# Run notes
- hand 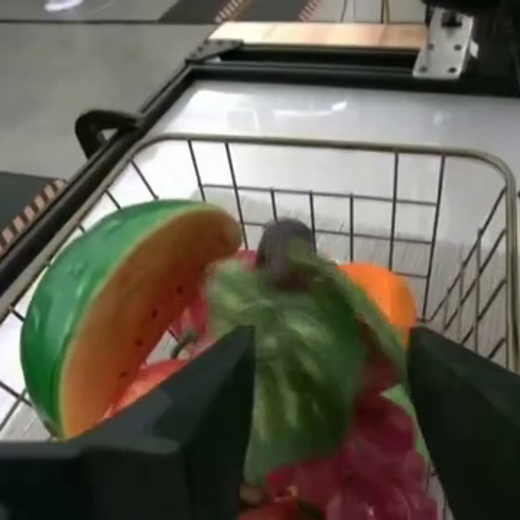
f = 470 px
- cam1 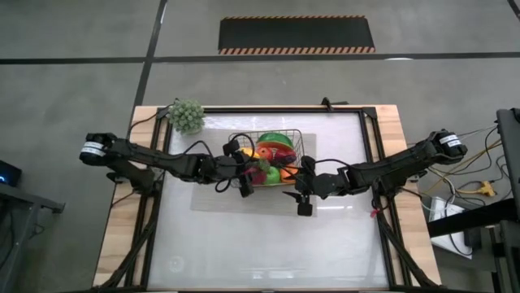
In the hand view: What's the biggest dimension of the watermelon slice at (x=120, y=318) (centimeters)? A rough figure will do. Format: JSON {"estimate_cm": 11}
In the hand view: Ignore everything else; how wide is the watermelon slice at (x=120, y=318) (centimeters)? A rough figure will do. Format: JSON {"estimate_cm": 6}
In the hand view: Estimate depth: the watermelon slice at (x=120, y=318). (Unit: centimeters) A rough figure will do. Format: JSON {"estimate_cm": 21}
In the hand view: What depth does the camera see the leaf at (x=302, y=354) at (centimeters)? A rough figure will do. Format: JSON {"estimate_cm": 12}
